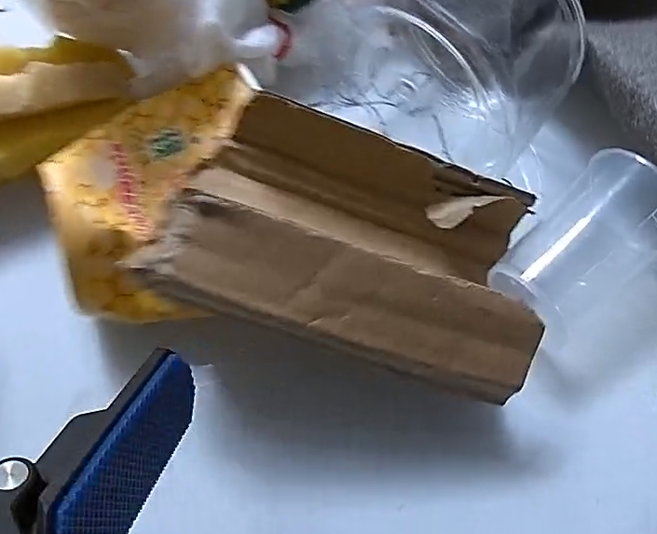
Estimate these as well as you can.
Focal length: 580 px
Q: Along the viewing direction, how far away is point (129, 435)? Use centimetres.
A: Roughly 8.6 centimetres
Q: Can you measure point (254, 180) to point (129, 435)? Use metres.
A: Roughly 0.071 metres
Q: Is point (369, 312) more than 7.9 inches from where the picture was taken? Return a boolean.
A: False
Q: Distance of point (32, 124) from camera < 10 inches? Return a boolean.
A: True
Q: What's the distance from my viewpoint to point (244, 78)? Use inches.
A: Roughly 7.1 inches
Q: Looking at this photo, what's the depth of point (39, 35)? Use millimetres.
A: Roughly 281 millimetres
